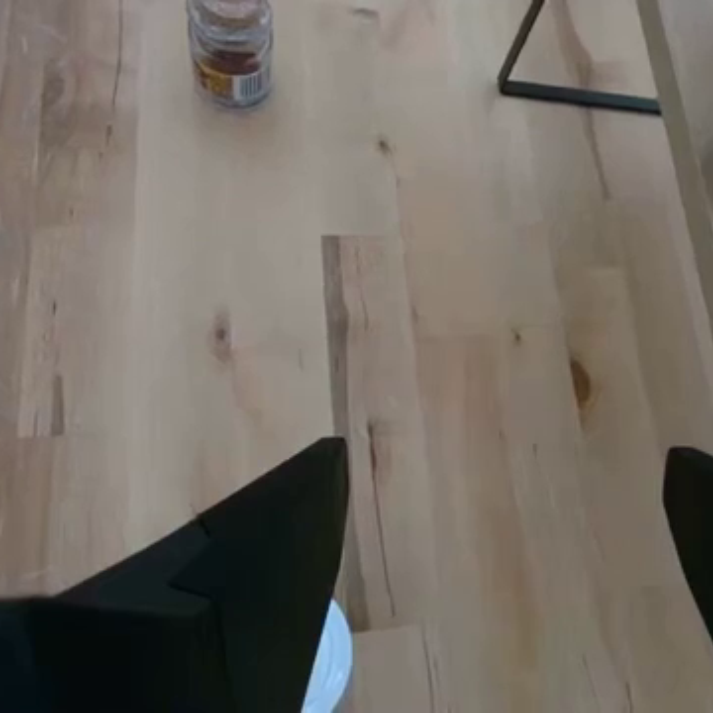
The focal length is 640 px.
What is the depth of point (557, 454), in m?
0.338
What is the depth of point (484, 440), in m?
0.329
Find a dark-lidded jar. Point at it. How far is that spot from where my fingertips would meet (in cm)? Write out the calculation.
Where the fingertips would meet: pixel (512, 471), depth ~ 10.9 cm
Dark-lidded jar: pixel (224, 30), depth ~ 30.6 cm
Ahead = object depth - fingertip depth = 30.6 - 10.9 = 19.7 cm
Right of the fingertips ~ -11.8 cm
Down from the fingertips ~ -17.7 cm
Straight-line distance = sqrt(ahead**2 + right**2 + down**2) = sqrt(19.7**2 + (-11.8)**2 + (-17.7)**2) = 29.0 cm
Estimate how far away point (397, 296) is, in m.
0.340
